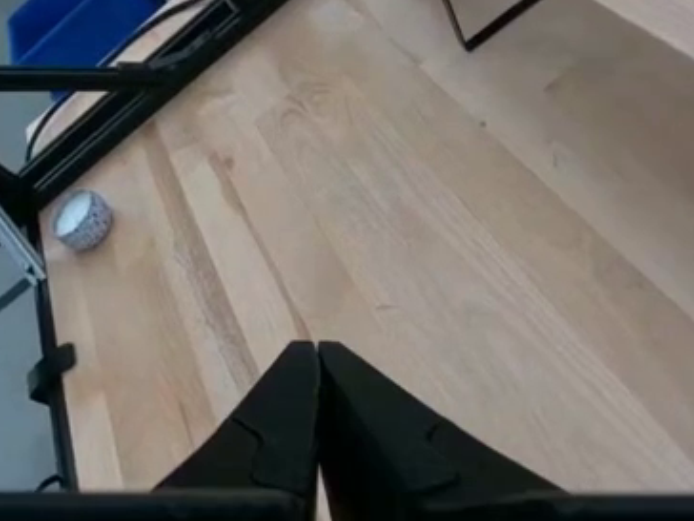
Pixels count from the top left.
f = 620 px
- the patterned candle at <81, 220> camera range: 59.3 cm
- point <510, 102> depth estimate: 46.9 cm
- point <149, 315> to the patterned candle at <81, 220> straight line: 14.4 cm
